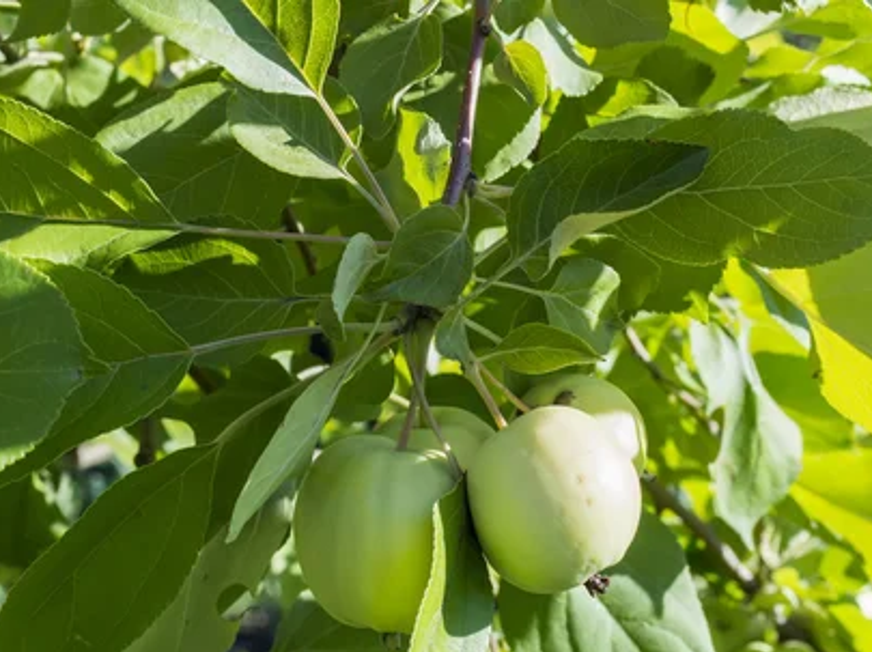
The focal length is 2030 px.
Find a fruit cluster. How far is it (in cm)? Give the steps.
Position in the image: (511, 500)
Endpoints: (300, 551), (640, 452)
Size in the image = √((640 − 300)² + (551 − 452)²) = 354 px
Actual size ≈ 8.9 cm
Distance from the camera = focal length × actual size ÷ size in the image = 2030 × 8.9 ÷ 354 = 51.0 cm
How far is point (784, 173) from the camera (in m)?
0.53
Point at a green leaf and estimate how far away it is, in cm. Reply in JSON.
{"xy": [442, 638], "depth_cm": 49.2}
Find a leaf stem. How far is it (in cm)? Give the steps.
Position in the image: (270, 336)
Endpoints: (188, 349), (371, 323)
Size in the image = √((371 − 188)² + (349 − 323)²) = 185 px
Actual size ≈ 5.2 cm
Distance from the camera = focal length × actual size ÷ size in the image = 2030 × 5.2 ÷ 185 = 57.1 cm
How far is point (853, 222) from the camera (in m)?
0.53
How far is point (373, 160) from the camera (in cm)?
64.4
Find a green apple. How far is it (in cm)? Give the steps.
Position in the image: (371, 530)
Endpoints: (360, 627), (380, 435)
Size in the image = √((380 − 360)² + (627 − 435)²) = 193 px
Actual size ≈ 4.9 cm
Distance from the camera = focal length × actual size ÷ size in the image = 2030 × 4.9 ÷ 193 = 51.5 cm
